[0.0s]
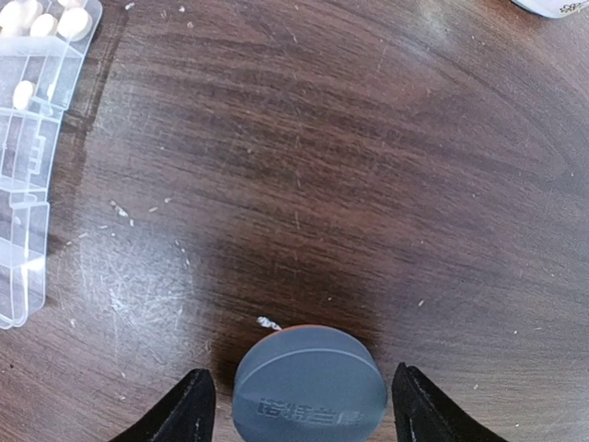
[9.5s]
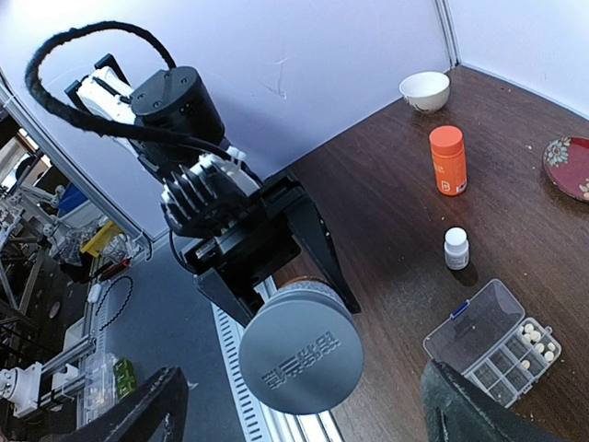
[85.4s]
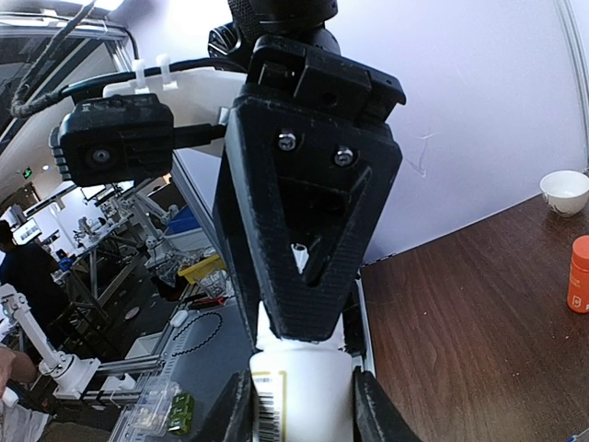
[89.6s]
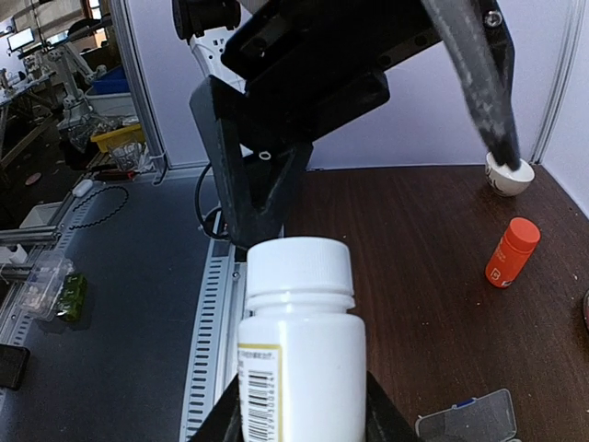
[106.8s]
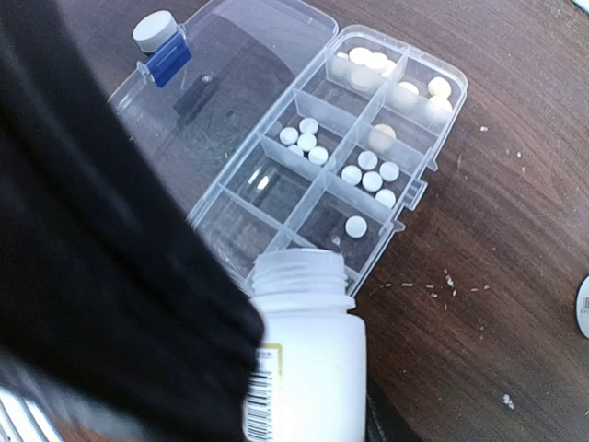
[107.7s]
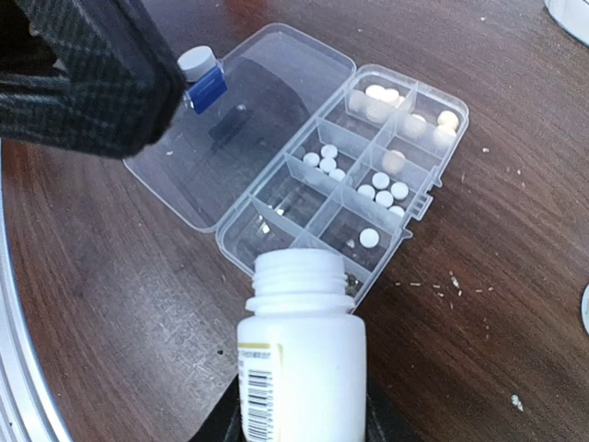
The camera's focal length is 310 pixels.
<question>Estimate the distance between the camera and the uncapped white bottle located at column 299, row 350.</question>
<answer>approx. 6.2 centimetres</answer>
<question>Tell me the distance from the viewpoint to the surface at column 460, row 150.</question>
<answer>approx. 14.7 centimetres</answer>
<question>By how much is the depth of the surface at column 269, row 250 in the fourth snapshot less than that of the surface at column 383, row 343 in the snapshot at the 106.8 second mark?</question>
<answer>3.7 centimetres</answer>
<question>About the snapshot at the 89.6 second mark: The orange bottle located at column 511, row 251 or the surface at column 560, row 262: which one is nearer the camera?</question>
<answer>the orange bottle located at column 511, row 251</answer>
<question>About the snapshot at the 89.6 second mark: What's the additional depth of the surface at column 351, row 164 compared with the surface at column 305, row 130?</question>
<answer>approx. 56.1 centimetres</answer>
